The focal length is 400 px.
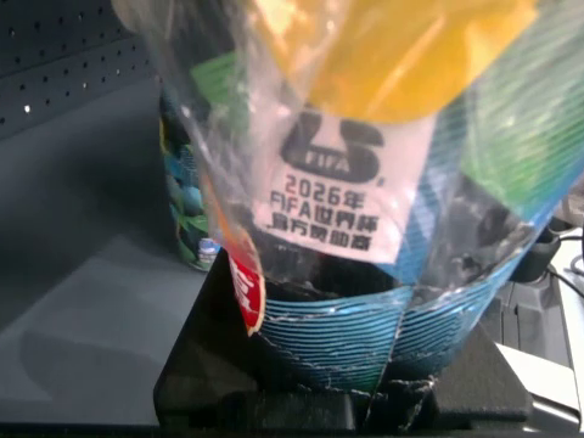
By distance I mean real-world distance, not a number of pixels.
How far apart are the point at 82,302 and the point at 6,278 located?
5.2cm

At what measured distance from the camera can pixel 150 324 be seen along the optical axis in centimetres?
27.5

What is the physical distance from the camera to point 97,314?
26.7 centimetres

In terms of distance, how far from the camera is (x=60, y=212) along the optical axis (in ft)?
1.047

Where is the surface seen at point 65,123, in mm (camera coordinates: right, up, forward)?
(-233, 98, 402)

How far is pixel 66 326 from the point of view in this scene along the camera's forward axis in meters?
0.253

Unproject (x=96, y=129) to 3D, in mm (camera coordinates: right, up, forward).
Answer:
(-205, 94, 412)

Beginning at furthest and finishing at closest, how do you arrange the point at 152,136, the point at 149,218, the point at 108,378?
the point at 152,136 → the point at 149,218 → the point at 108,378

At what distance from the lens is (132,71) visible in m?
0.485

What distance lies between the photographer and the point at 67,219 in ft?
1.039

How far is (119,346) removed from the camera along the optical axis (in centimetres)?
25.6

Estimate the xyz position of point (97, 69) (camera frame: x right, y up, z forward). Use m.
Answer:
(-0.212, 0.162, 0.429)

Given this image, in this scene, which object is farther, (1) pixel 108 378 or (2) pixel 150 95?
(2) pixel 150 95

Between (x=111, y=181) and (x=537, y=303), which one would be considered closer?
(x=111, y=181)

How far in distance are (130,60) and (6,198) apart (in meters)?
0.241

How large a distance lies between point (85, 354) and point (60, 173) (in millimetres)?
181

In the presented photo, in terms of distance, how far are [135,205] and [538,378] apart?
0.415m

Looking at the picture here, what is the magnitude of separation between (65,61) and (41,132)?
7.3 cm

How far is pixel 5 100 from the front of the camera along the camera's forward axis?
1.122 ft

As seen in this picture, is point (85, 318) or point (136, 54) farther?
point (136, 54)

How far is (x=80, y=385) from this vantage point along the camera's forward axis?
0.758 ft

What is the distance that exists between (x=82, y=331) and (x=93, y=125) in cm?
24.6

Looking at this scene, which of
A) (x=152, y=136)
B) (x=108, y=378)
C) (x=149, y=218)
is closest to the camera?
(x=108, y=378)
